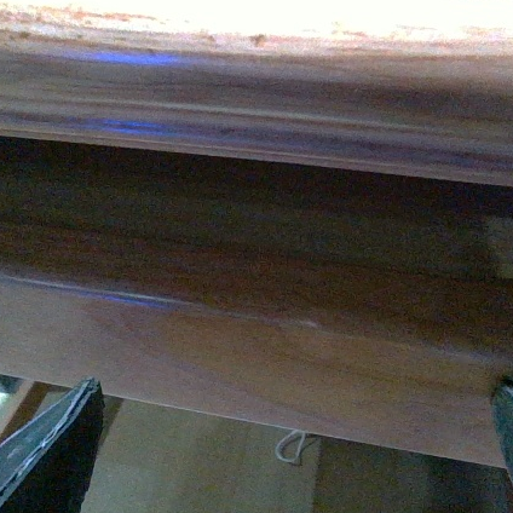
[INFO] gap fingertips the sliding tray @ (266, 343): 14 millimetres
